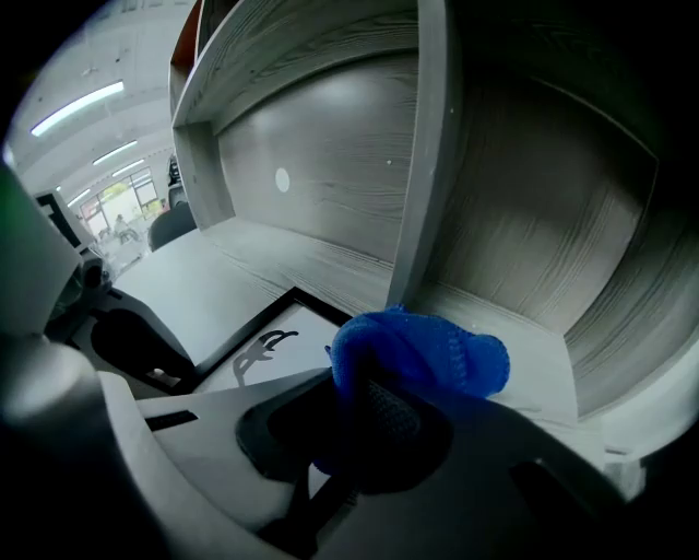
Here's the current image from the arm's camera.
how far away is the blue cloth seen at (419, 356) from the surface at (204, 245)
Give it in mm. The surface at (204, 245) and the blue cloth seen at (419, 356) sit about 494mm from each other.
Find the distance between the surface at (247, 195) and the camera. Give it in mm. In camera coordinates, the surface at (247, 195) has a depth of 391mm.
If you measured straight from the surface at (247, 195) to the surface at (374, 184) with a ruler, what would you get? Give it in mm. The surface at (247, 195) and the surface at (374, 184) sit about 389mm from each other.
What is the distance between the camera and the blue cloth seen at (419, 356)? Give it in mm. From the lens, the blue cloth seen at (419, 356) is about 96mm away.
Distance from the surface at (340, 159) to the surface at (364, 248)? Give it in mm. Measured in 3D, the distance from the surface at (364, 248) to the surface at (340, 159) is 145mm.
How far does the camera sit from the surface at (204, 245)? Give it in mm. From the lens, the surface at (204, 245) is about 332mm away.
